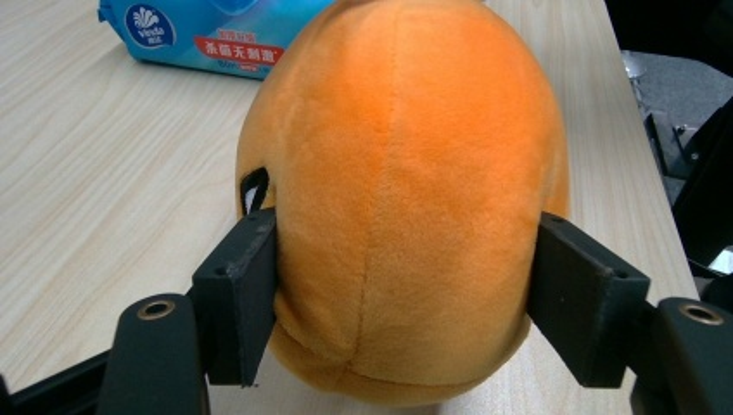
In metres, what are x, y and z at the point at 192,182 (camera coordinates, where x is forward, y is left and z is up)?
(0.207, 0.096, 0.014)

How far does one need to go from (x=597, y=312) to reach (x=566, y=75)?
26.4 centimetres

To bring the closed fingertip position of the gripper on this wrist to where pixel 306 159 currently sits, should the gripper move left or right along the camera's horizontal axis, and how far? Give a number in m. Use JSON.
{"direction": "left", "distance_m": 0.022}

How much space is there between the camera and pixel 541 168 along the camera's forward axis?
0.275ft

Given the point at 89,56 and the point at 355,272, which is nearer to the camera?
the point at 355,272

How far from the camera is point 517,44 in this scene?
89mm

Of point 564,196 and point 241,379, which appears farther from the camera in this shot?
point 564,196

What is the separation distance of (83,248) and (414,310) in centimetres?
18.0

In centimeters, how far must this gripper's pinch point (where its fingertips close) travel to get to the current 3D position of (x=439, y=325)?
4.0

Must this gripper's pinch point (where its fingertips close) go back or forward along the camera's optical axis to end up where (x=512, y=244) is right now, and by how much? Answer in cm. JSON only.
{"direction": "back", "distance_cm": 3.4}

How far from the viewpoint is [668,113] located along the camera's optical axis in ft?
4.19

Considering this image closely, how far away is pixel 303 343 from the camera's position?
85 millimetres

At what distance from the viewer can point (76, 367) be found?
6.0cm

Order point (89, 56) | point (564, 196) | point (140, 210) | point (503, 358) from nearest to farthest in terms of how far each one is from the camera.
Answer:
point (503, 358) → point (564, 196) → point (140, 210) → point (89, 56)

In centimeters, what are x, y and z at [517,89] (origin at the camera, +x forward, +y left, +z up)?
(8.1, -3.3, 2.6)

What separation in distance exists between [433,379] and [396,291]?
2.3 cm

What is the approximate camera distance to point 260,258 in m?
0.08

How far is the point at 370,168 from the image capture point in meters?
0.07

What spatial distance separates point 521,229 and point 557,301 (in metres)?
0.02

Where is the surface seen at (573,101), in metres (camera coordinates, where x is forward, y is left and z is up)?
(0.260, -0.144, 0.074)

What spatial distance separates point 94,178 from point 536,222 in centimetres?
22.7

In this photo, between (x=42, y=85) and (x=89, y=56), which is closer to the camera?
(x=42, y=85)

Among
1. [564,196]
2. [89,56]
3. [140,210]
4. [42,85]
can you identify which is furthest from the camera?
[89,56]

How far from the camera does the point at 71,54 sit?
11.06 inches

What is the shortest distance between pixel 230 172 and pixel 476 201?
0.557 ft

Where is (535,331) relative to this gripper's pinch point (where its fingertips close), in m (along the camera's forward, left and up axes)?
(0.045, -0.062, -0.045)

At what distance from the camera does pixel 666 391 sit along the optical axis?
61 millimetres
